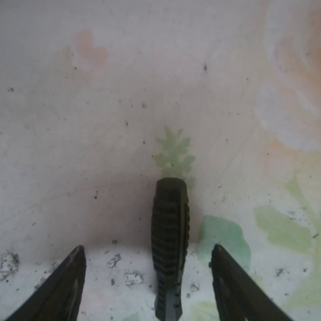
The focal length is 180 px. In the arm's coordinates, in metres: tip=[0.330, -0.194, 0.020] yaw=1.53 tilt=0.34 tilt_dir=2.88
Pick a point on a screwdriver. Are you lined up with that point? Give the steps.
Screwdriver: pixel (170, 236)
Where the gripper would land: (148, 259)
Error right in the picture ≈ 0.009 m
Error up in the picture ≈ 0.016 m
Picture right, in the arm's axes = (cos(yaw), sin(yaw)) = (cos(1.53), sin(1.53)) = (0.041, 0.999)
Picture up, in the arm's axes = (-sin(yaw), cos(yaw)) = (-0.999, 0.041)
Move = error right × picture right + error up × picture up = 0.009 × (0.041, 0.999) + 0.016 × (-0.999, 0.041) = (-0.016, 0.010) m
New position = tip + move = (0.330, -0.194) + (-0.016, 0.010) = (0.314, -0.184) m
Distance to move = √((-0.016)² + 0.010²) = 0.019 m
Lined up (within 0.02 m)? 0.019 < 0.02, so yes
